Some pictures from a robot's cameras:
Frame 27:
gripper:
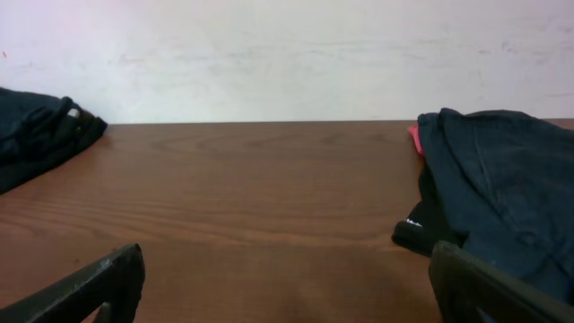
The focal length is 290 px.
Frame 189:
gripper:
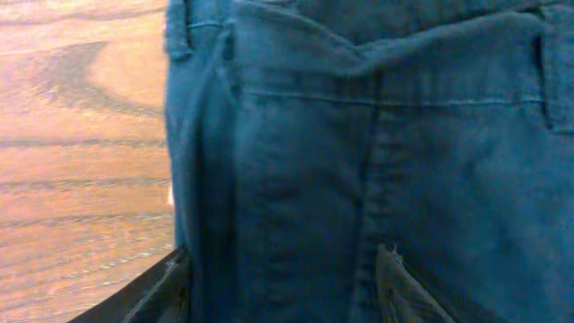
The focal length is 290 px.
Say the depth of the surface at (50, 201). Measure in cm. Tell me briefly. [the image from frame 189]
It's roughly 13.2 cm from the lens.

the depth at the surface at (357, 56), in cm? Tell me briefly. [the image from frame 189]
Estimated at 9.5 cm.

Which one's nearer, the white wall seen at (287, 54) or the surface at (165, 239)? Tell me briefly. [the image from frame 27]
The nearer one is the surface at (165, 239).

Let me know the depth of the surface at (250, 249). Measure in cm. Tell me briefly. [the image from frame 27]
32.6 cm.

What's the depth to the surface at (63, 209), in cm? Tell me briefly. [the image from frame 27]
The depth is 41.1 cm.

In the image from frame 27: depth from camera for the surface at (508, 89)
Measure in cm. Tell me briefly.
Its depth is about 54.3 cm.

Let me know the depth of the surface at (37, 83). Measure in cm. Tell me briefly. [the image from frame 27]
Maybe 65.8 cm.

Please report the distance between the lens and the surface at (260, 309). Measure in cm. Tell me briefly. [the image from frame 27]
The depth is 26.2 cm.

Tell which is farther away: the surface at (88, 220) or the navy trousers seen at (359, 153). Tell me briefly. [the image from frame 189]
The surface at (88, 220) is the farther one.

